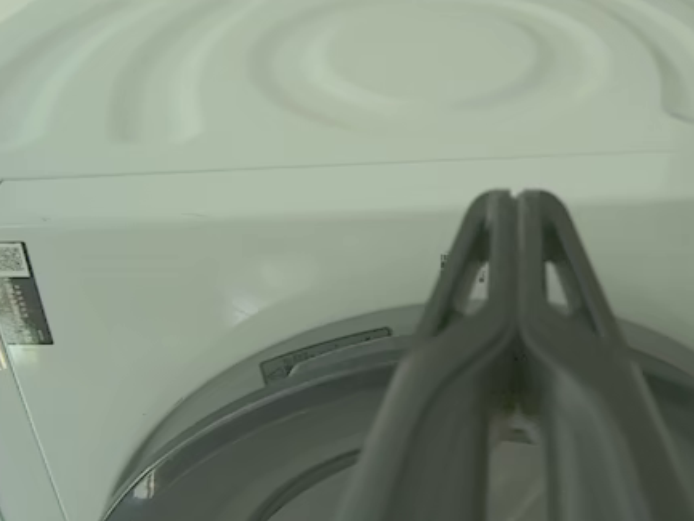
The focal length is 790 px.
### Which is the more faraway one, the surface at [318, 287] or the surface at [103, 143]?
The surface at [103, 143].

### i need the depth for the surface at [420, 271]
Give it in millimetres.
~448 millimeters.

### How much distance lies between the surface at [290, 502] and the surface at [382, 262], point to point? Give it in millimetres.
~183 millimeters.

### Which object has the greater depth, the surface at [109, 234] or the surface at [290, 502]?
The surface at [290, 502].

### Estimate, in the real 3D scene, the distance from the surface at [420, 271] to the surface at [69, 306]. Give it in millimetres.
~204 millimeters.

### How far is the surface at [318, 287] to the surface at [109, 234]? Give it in millimetres.
~117 millimeters.

### what is distance of the surface at [69, 306] to the camera
Give it in millimetres.
~488 millimeters.

### Where along the depth axis is the surface at [382, 262], counting from the camera? Give it in millimetres.
~455 millimeters.

